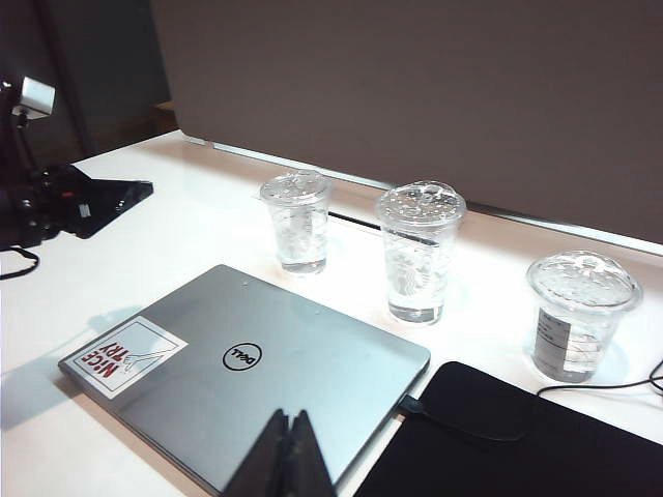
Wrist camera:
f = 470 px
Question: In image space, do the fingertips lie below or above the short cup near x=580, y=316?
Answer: Below.

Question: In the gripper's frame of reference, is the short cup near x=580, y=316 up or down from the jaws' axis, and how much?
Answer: Down by 185 millimeters.

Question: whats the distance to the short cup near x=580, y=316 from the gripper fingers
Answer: Roughly 386 millimeters.

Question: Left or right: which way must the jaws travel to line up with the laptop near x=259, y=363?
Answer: Left.

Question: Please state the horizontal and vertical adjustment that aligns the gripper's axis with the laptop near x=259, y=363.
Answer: Left by 76 millimeters and down by 271 millimeters.

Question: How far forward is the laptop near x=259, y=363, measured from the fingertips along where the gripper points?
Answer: Roughly 283 millimeters.

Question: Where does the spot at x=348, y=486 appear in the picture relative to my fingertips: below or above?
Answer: Below.

